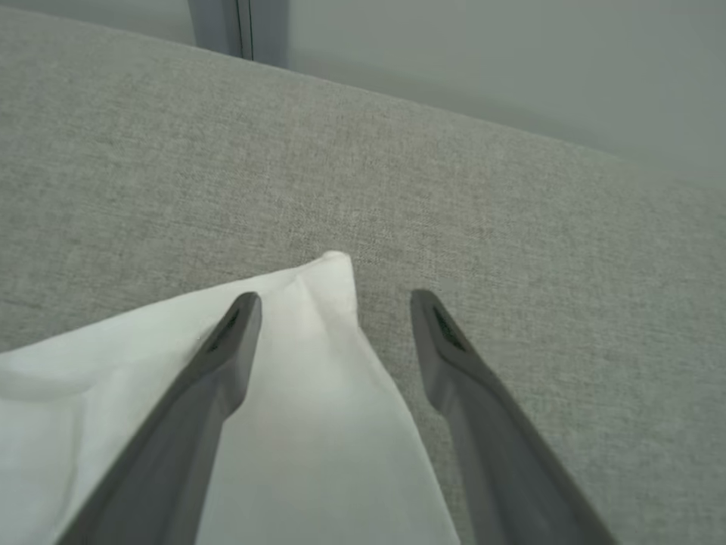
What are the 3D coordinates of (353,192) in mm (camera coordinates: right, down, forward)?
(-4, -33, 156)

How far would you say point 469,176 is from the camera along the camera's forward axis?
7.07 inches

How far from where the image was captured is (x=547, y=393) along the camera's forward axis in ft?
0.504

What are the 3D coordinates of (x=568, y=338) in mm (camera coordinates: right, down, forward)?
(85, 28, 166)

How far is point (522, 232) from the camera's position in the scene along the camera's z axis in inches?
7.10

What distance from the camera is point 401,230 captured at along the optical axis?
15.8cm

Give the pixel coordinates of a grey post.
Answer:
(237, 30)

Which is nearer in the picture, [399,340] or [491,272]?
[399,340]

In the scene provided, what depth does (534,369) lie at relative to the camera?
0.511 ft

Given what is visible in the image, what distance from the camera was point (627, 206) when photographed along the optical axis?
0.692ft

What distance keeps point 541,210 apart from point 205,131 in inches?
6.25

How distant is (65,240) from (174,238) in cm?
3.6

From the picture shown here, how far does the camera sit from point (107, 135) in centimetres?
13.5

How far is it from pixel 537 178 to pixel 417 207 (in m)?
0.073

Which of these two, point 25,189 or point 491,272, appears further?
point 491,272

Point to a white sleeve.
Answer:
(260, 393)

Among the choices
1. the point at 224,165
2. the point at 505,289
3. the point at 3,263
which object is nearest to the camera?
the point at 3,263

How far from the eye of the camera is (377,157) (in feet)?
0.547

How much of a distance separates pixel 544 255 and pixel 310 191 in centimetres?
11.0
